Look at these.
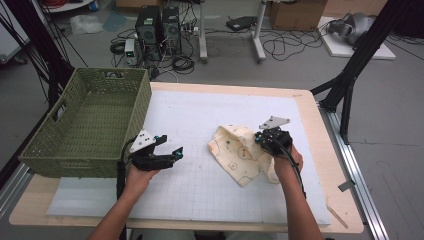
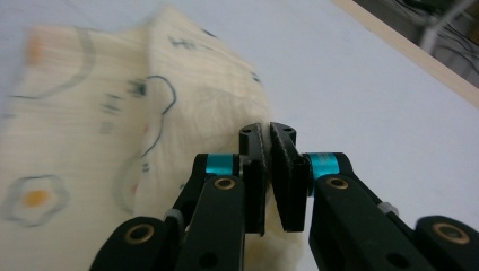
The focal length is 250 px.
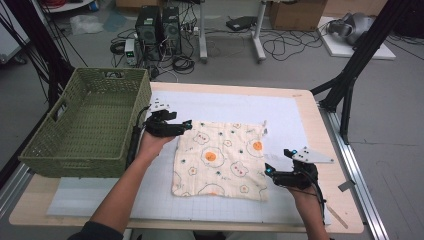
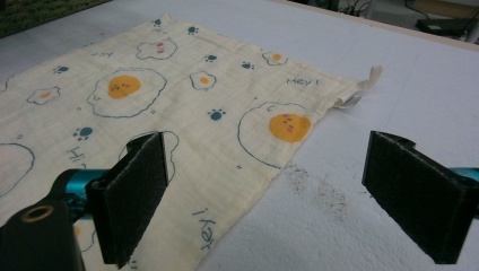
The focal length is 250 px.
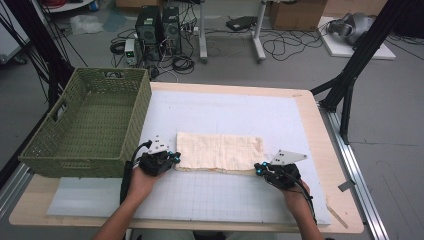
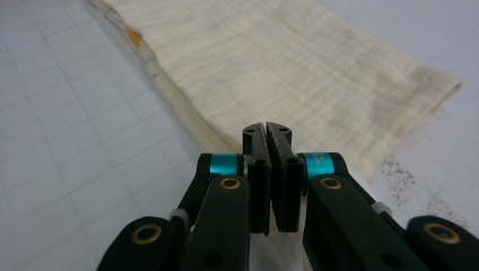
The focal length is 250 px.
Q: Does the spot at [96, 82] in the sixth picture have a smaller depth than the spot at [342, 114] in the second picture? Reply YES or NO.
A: YES.
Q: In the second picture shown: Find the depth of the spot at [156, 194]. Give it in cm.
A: 14
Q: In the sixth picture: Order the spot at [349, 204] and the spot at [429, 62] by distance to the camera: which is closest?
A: spot at [349, 204]
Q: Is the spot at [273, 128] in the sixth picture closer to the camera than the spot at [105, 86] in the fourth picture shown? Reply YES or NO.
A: YES.
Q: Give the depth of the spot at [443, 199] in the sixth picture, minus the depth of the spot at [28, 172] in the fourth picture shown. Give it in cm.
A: -6
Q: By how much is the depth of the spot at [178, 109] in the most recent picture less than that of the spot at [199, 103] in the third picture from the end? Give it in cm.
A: 8
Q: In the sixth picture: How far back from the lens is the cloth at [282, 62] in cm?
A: 18
